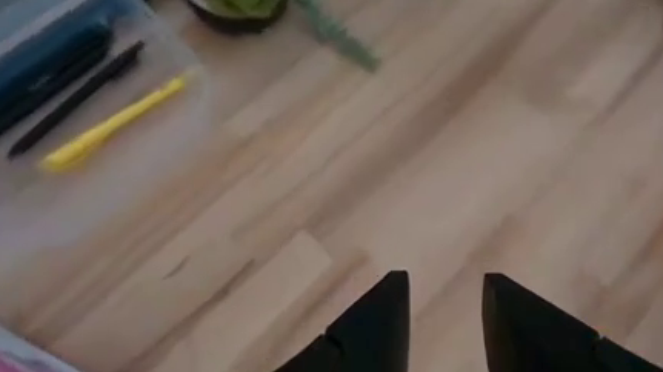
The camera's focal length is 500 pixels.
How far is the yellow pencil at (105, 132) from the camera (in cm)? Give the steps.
Actual size: about 13.5 cm
Opposite edges: (46, 170), (185, 83)
Size in pixels = sqrt((185 - 46)^2 + (170 - 83)^2) = 164 px
Distance from the camera = focal length * actual size / size in pixels = 500 * 13.5 / 164 = 41.2 cm
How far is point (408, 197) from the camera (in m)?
0.493
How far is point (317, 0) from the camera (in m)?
0.493
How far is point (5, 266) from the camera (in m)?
0.400
